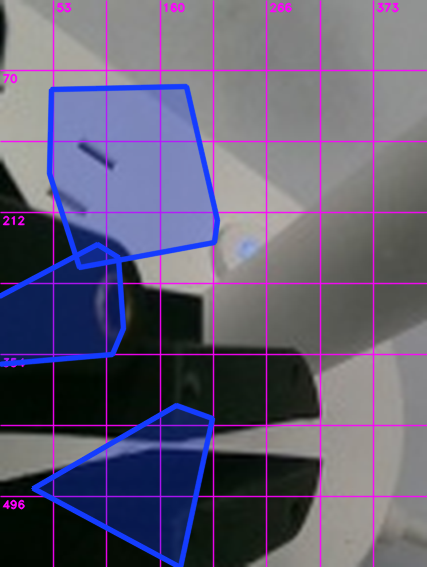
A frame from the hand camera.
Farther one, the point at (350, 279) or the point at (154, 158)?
The point at (154, 158)
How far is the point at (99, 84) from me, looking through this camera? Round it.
7 in
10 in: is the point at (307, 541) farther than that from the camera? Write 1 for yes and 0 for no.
0
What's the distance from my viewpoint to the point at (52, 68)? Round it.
7 in
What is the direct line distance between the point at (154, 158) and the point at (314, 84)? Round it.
4 in
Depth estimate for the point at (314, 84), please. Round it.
10 in
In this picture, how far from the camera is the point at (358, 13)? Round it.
11 in
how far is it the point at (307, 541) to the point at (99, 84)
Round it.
4 in
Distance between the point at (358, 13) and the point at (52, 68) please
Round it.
5 in
